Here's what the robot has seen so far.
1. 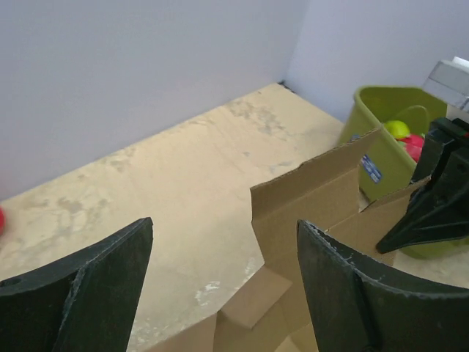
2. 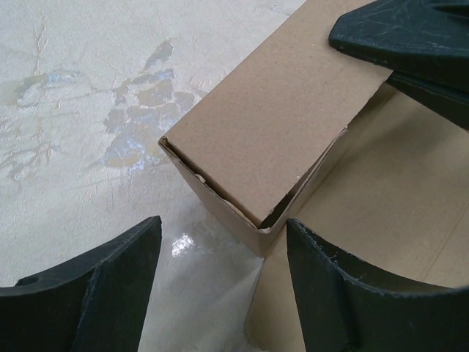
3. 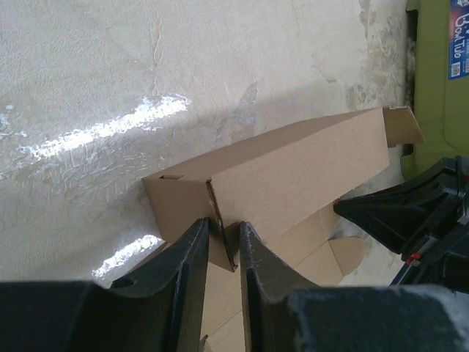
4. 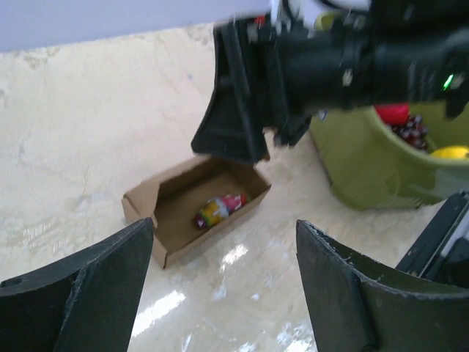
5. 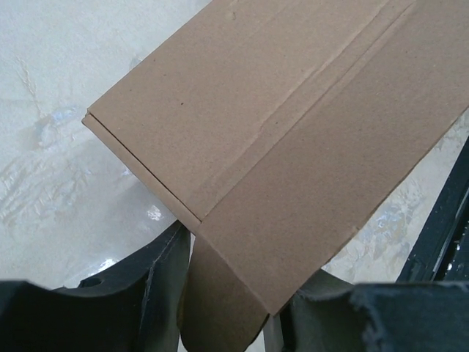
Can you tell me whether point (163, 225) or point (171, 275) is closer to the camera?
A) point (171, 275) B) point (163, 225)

A) point (171, 275)

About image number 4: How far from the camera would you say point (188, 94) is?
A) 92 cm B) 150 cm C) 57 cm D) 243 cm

C) 57 cm

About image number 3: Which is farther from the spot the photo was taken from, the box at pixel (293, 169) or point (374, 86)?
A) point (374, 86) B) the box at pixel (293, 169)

A) point (374, 86)

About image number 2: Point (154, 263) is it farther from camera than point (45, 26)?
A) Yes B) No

B) No

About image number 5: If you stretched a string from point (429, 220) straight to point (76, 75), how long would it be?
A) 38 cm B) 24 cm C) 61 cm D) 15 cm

A) 38 cm

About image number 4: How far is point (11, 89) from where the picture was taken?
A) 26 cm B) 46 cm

B) 46 cm

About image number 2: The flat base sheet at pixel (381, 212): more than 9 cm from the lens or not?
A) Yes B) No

A) Yes

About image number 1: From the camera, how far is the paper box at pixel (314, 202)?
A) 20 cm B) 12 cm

A) 20 cm

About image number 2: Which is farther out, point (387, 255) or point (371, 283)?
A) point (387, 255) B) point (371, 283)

A) point (387, 255)

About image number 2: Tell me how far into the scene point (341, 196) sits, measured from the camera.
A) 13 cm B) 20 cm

B) 20 cm

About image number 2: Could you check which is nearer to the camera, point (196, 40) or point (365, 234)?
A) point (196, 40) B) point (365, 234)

B) point (365, 234)

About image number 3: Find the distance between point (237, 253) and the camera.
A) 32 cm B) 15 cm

B) 15 cm

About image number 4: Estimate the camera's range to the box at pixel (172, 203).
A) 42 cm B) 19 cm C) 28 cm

A) 42 cm

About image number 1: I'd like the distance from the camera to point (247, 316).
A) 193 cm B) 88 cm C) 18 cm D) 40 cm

C) 18 cm

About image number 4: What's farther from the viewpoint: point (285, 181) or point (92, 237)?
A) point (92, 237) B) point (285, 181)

B) point (285, 181)

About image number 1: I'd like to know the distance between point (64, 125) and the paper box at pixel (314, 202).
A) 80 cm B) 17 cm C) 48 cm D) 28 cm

C) 48 cm

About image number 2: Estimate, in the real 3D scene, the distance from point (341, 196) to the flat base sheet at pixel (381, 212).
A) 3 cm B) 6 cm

A) 3 cm

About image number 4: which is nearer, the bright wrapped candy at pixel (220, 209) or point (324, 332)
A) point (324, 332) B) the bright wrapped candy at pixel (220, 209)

A) point (324, 332)

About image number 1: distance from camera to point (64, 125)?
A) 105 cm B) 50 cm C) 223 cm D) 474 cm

B) 50 cm

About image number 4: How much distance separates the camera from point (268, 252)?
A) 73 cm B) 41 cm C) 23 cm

B) 41 cm

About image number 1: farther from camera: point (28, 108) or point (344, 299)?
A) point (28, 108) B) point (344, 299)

A) point (28, 108)

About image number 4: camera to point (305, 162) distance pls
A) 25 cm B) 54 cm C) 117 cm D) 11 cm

B) 54 cm

